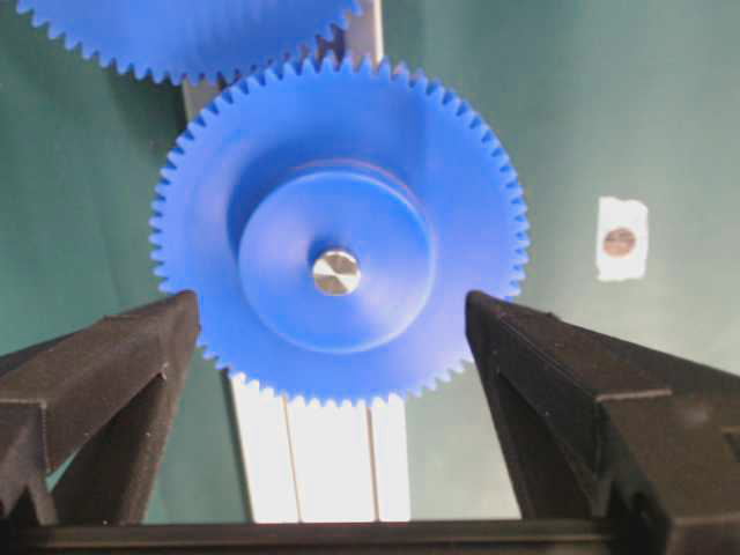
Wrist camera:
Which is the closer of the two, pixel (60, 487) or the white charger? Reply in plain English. This image doesn't seem to have a white charger in it.
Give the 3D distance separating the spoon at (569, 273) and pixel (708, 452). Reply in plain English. This image doesn't seem to have a spoon in it.
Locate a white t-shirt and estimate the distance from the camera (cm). This image doesn't seem to have a white t-shirt in it.
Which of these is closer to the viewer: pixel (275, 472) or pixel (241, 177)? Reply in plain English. Pixel (241, 177), by the look of it.
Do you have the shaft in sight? yes
